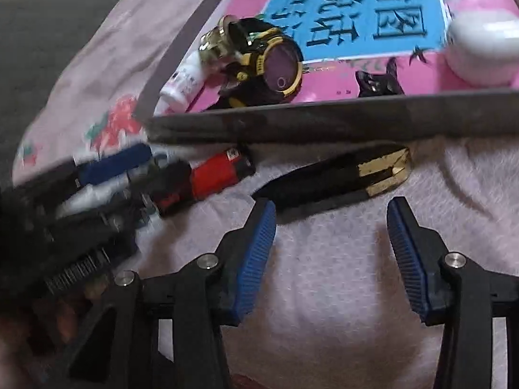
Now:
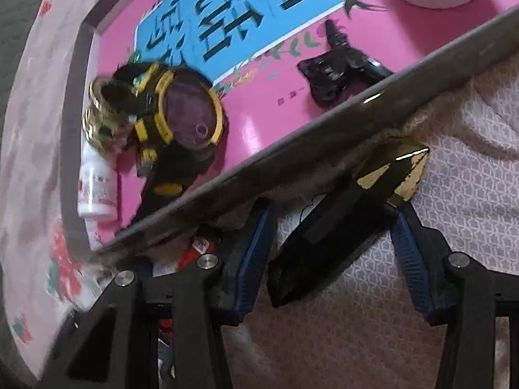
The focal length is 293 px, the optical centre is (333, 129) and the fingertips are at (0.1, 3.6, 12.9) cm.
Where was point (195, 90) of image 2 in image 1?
[291, 58]
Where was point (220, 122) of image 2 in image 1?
[295, 85]
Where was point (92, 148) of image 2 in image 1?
[199, 57]
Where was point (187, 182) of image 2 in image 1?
[250, 105]
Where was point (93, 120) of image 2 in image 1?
[212, 40]
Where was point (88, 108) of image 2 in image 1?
[211, 30]
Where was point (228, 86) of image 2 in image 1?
[312, 68]
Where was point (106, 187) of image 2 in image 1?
[192, 87]
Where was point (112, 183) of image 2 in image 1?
[197, 87]
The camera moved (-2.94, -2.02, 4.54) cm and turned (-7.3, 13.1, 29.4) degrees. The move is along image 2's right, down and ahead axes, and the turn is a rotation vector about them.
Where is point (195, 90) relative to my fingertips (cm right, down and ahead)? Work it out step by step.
Match in image 1: (291, 58)
Lens distortion: noticeable, but triangulation still works here
Without the rotation = (291, 58) rotated by (7.3, -13.1, -29.4) degrees = (175, 63)
Parallax in y = 63 - 90 = -27 px
Pixels from centre = 63 - 129 = -66 px
Depth = (focal length · move down - pixels from centre · move ahead) / parallax = (293 · (-2.02) - (-66) · 4.54) / (-27) = (-591.86 - (-299.64)) / (-27) = -292.22 / (-27) = 10.8 cm
Right of the camera ≈ -5.6 cm
Down from the camera ≈ -1.6 cm
From the fingertips = (right, down, depth) - fingertips = (-5.6, -1.6, 10.8) - (0.1, 3.6, 12.9) = (-5.7, -5.2, -2.1) cm
Is that point where the fingertips would close? no
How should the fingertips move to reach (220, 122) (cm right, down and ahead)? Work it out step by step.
Match in image 1: (295, 85)
Lens distortion: small
Without the rotation = (295, 85) rotated by (7.3, -13.1, -29.4) degrees = (196, 88)
Parallax in y = 88 - 122 = -34 px
Pixels from centre = 88 - 129 = -41 px
Depth = (focal length · move down - pixels from centre · move ahead) / parallax = (293 · (-2.02) - (-41) · 4.54) / (-34) = (-591.86 - (-186.14)) / (-34) = -405.72 / (-34) = 11.9 cm
Right of the camera ≈ -4.9 cm
Down from the camera ≈ -0.3 cm
From the fingertips = (right, down, depth) - fingertips = (-4.9, -0.3, 11.9) - (0.1, 3.6, 12.9) = (-5.0, -3.9, -1.0) cm
Is that point where the fingertips would close? no
